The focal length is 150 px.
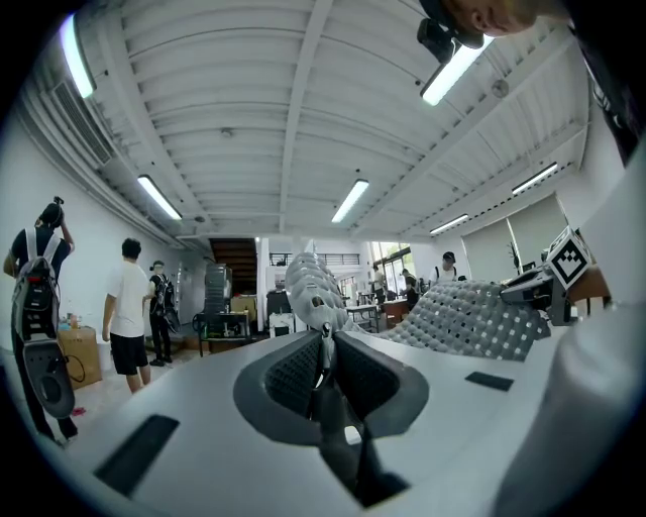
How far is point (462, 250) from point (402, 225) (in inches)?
97.75

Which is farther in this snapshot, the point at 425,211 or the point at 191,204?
the point at 425,211

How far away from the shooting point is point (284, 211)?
256.9cm

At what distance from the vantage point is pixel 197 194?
1.977 meters

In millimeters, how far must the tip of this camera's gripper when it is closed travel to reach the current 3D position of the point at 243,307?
3335

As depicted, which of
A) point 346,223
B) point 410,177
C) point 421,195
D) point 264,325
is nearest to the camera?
point 410,177

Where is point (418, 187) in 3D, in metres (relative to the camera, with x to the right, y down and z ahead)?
(1.646, -1.209, 2.315)

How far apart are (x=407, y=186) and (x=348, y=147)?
111.6cm

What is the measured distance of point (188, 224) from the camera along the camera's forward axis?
2586 mm

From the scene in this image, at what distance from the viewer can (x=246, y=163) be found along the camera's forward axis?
1.647 meters

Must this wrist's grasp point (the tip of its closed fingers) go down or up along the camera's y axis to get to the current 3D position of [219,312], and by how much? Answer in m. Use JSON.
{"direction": "down", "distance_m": 1.173}

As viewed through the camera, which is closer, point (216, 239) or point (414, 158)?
point (414, 158)

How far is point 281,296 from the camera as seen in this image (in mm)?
3232

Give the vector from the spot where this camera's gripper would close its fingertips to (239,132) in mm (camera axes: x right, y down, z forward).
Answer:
(-914, -1358, 1115)

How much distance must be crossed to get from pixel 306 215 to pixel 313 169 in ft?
4.280

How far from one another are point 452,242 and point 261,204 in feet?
18.814

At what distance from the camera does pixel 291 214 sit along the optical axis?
3060mm

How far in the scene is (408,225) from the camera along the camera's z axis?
390.6 cm

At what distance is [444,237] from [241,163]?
234.16 inches

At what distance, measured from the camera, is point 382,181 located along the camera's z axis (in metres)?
2.201

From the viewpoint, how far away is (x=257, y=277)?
3.260 metres

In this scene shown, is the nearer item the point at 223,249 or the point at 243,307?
the point at 243,307

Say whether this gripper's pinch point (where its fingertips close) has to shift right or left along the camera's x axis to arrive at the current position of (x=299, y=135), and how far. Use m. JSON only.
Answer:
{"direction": "left", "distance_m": 0.290}

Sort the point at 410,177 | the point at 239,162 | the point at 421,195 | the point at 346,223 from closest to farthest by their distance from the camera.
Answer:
the point at 239,162
the point at 410,177
the point at 421,195
the point at 346,223

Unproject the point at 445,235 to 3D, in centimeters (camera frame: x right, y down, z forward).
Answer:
(415.2, -68.4, 443.2)

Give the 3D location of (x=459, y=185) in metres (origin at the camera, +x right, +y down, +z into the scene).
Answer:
(2.509, -1.314, 2.136)

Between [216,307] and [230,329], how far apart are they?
57.4 centimetres
